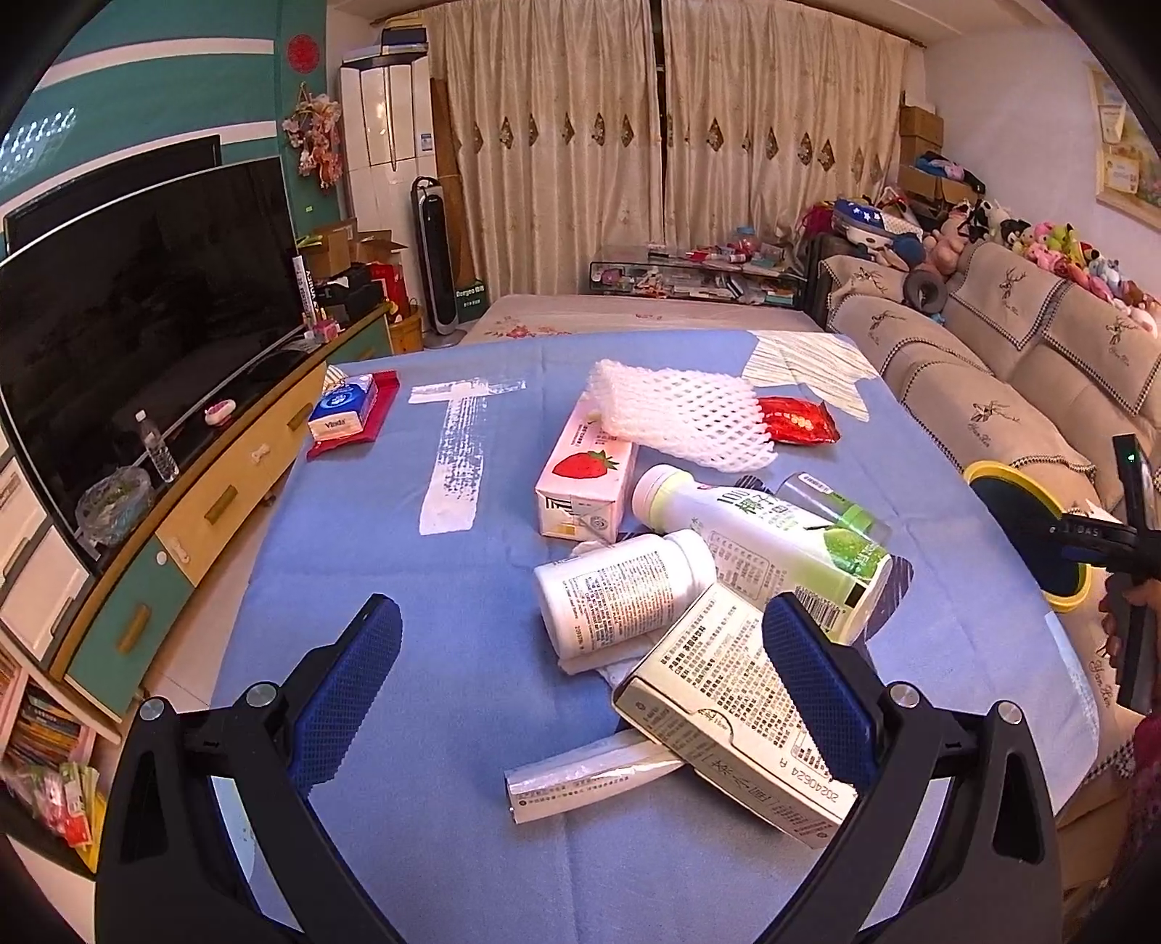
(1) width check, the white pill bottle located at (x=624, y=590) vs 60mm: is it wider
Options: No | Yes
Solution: No
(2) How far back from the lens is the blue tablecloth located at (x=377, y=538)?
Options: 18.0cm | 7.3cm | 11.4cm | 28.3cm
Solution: 28.3cm
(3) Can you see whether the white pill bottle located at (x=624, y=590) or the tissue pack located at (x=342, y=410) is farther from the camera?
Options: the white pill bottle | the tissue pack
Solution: the tissue pack
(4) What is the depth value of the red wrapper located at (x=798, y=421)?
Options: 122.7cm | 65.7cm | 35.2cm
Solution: 35.2cm
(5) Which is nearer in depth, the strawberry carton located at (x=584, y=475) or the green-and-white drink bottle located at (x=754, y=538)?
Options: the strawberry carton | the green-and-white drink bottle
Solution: the green-and-white drink bottle
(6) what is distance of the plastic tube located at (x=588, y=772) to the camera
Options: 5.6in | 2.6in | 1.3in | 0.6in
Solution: 5.6in
